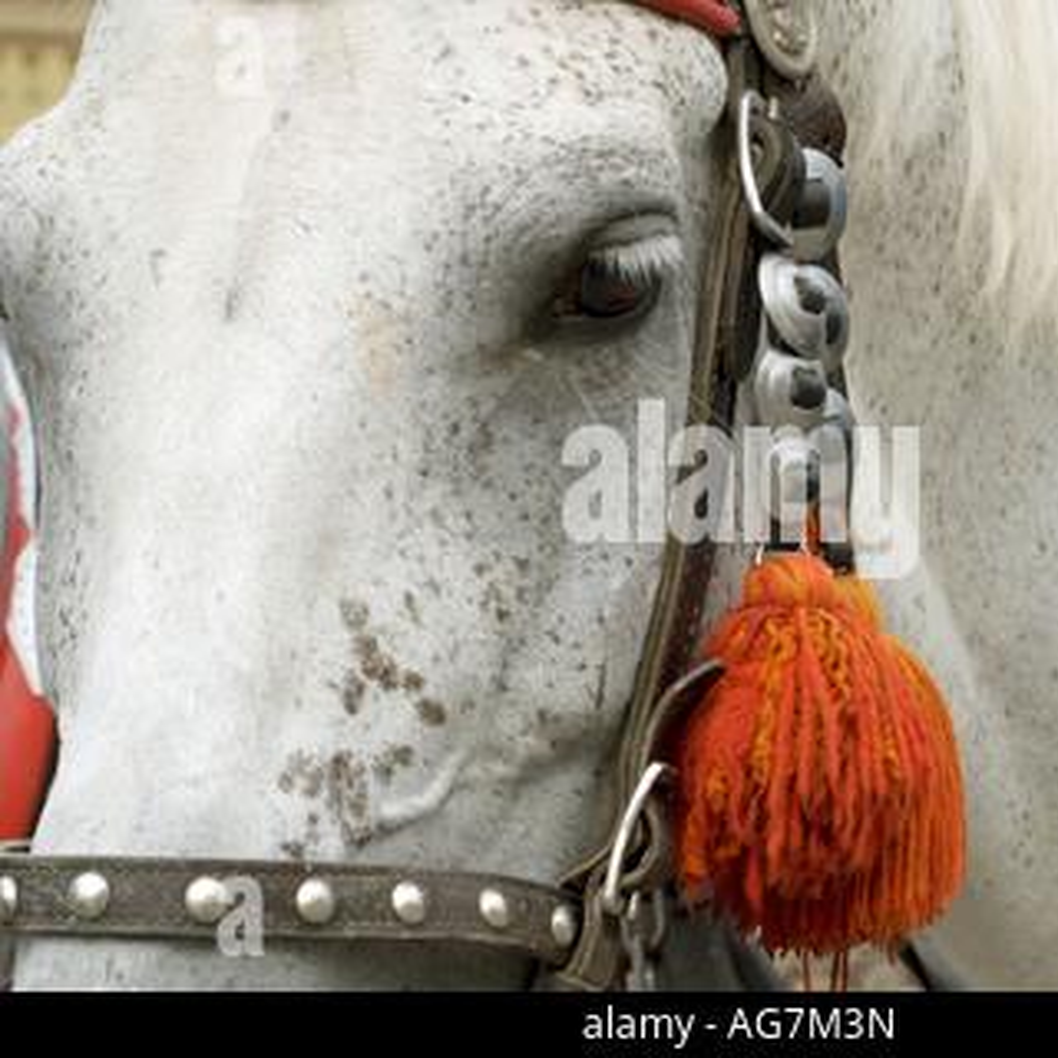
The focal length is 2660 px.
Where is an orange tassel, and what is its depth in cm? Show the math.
Position in the image: (821, 772)
Endpoints: (795, 557), (841, 953)
Apparent size = sqrt((841 - 795)^2 + (953 - 557)^2) = 399 px
Actual size ≈ 13.3 cm
Distance from the camera = focal length * actual size / apparent size = 2660 * 13.3 / 399 = 88.7 cm
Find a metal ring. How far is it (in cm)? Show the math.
Position in the image: (626, 834)
Endpoints: (606, 910), (656, 765)
Apparent size = sqrt((656 - 606)^2 + (910 - 765)^2) = 153 px
Actual size ≈ 4.9 cm
Distance from the camera = focal length * actual size / apparent size = 2660 * 4.9 / 153 = 85.2 cm
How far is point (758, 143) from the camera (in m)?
0.888
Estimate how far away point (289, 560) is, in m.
0.784
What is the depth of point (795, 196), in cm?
89.5
